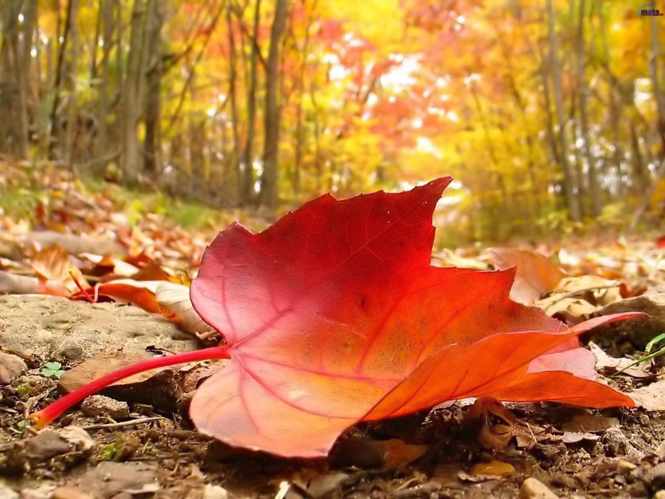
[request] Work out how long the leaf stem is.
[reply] 4.4 centimetres end to end.
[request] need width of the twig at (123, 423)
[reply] Best guess: 0.1 centimetres.
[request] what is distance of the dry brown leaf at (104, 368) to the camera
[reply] I'd say 21.5 centimetres.
